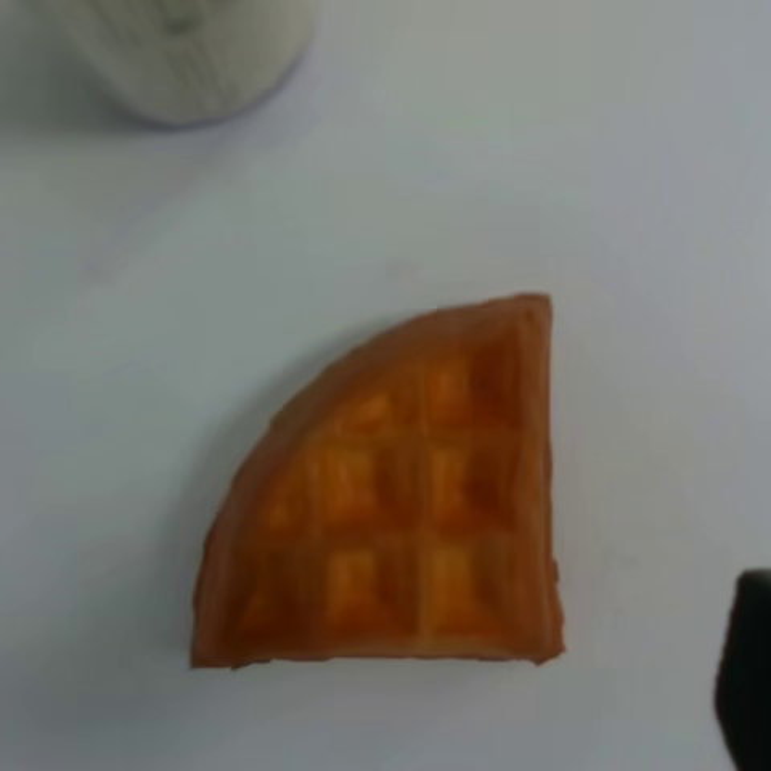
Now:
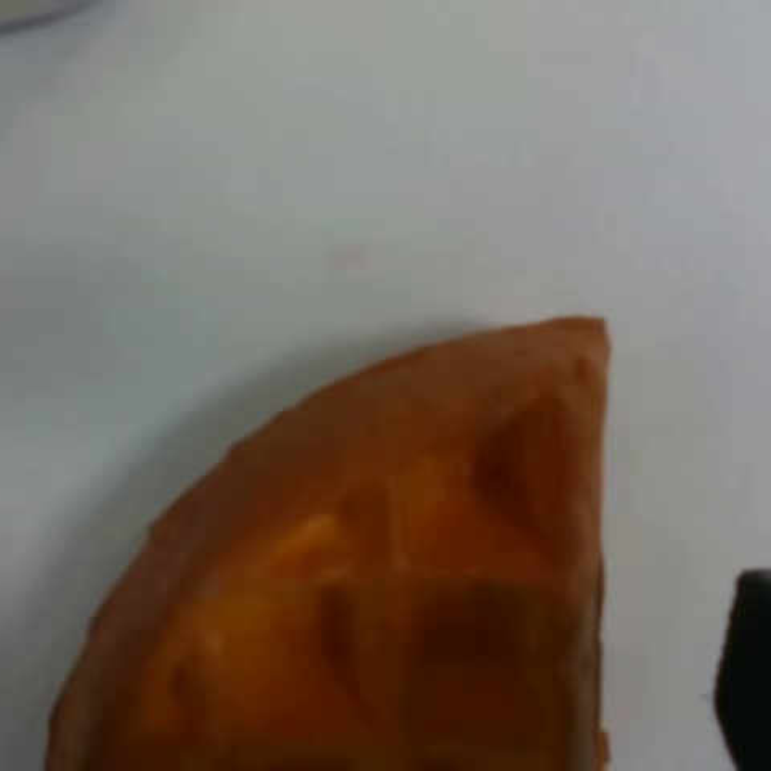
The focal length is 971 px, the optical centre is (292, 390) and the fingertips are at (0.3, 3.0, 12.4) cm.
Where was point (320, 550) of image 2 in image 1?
[378, 420]
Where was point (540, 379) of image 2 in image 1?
[506, 320]
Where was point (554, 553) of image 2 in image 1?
[514, 422]
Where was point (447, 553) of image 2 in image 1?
[451, 421]
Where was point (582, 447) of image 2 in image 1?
[529, 356]
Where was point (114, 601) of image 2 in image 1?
[247, 464]
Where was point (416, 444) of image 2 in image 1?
[434, 353]
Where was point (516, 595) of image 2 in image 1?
[492, 448]
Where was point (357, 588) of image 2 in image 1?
[398, 442]
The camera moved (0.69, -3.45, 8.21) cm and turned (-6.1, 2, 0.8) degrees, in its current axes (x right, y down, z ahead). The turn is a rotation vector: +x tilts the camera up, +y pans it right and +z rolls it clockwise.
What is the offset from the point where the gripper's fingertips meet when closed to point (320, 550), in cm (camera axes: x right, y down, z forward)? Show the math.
Same point in image 1: (378, 420)
Lens distortion: small
With the camera's turn undone = (378, 420) rotated by (6.1, -2, -0.8) degrees = (344, 316)
Parallax in y = 316 - 550 = -234 px
Pixels from centre = 316 - 390 = -74 px
Depth = (focal length * move down - pixels from centre * move ahead) / parallax = (971 * (-3.45) - (-74) * 8.21) / (-234) = (-3349.95 - (-607.54)) / (-234) = -2742.41 / (-234) = 11.7 cm
Right of the camera = (x - centre x) * depth / focal length = (320 - 292) * 11.7 / 971 = 0.3 cm
Down from the camera = (y - centre y) * depth / focal length = (550 - 390) * 11.7 / 971 = 1.9 cm
Offset = (right, down, depth) - fingertips = (0.3, 1.9, 11.7) - (0.3, 3.0, 12.4) = (0.0, -1.1, -0.7) cm
If I closed now, would that point be between the fingertips? maybe
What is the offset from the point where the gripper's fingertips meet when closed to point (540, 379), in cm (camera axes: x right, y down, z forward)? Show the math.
Same point in image 1: (506, 320)
Lens distortion: small
With the camera's turn undone = (506, 320) rotated by (6.1, -2, -0.8) degrees = (472, 213)
Parallax in y = 213 - 379 = -166 px
Pixels from centre = 213 - 390 = -177 px
Depth = (focal length * move down - pixels from centre * move ahead) / parallax = (971 * (-3.45) - (-177) * 8.21) / (-166) = (-3349.95 - (-1453.17)) / (-166) = -1896.78 / (-166) = 11.4 cm
Right of the camera = (x - centre x) * depth / focal length = (540 - 292) * 11.4 / 971 = 2.9 cm
Down from the camera = (y - centre y) * depth / focal length = (379 - 390) * 11.4 / 971 = -0.1 cm
Offset = (right, down, depth) - fingertips = (2.9, -0.1, 11.4) - (0.3, 3.0, 12.4) = (2.6, -3.1, -1.0) cm
If I closed now, would that point be between the fingertips? no
